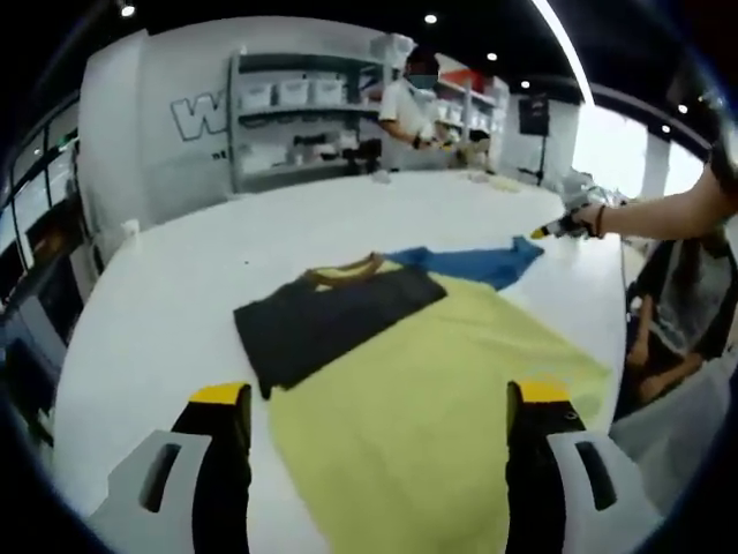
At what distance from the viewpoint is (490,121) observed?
351.4 cm

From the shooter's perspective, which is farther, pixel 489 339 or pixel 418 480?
pixel 489 339

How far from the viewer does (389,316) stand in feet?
1.022

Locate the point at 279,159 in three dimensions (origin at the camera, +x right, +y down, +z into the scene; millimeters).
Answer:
(-915, -1124, 2053)

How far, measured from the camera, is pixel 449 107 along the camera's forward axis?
280.2 centimetres

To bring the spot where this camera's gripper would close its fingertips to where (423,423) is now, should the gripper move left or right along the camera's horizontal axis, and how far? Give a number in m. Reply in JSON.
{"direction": "right", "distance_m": 0.048}

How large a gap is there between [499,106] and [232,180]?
4.886m

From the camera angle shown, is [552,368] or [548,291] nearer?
[552,368]

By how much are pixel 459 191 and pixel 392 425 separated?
0.996 meters

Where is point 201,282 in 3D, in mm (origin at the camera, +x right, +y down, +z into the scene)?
(-318, 11, 368)

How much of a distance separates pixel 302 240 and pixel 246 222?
248 mm

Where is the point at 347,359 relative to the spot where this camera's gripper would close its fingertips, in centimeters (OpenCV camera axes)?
(-2.6, 4.0, 13.1)

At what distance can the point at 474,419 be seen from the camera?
0.630ft

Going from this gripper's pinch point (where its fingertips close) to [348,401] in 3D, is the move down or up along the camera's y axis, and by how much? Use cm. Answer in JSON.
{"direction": "down", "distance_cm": 6.9}

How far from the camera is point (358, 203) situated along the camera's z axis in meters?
0.736

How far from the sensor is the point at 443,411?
203 mm

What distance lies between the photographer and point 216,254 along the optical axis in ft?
1.499

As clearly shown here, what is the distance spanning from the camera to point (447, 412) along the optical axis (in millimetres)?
201

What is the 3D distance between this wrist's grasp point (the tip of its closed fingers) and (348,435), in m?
0.109

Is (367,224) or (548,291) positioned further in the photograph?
(367,224)

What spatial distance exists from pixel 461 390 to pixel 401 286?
181 mm

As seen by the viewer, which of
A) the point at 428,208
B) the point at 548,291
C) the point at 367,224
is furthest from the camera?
the point at 428,208

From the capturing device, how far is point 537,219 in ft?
2.389

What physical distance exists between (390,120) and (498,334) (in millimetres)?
1440

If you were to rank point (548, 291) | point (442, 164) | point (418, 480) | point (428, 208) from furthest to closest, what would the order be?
1. point (442, 164)
2. point (428, 208)
3. point (548, 291)
4. point (418, 480)

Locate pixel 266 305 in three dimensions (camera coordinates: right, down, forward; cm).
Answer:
(-14.9, 4.1, 31.6)

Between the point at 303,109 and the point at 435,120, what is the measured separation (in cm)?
113.0
